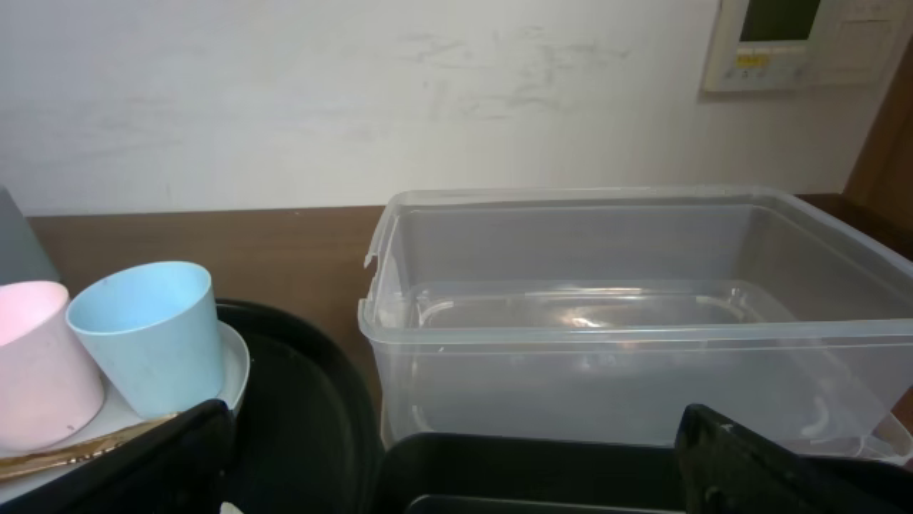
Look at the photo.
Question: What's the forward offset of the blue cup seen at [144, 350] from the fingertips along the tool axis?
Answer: 136 millimetres.

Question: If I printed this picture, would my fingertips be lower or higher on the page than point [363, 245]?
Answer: Lower.

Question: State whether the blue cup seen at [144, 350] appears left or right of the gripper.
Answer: Left.

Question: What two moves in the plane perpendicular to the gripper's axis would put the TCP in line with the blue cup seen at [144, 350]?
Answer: Left by 171 millimetres and down by 81 millimetres.

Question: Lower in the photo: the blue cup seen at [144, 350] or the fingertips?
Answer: The fingertips.

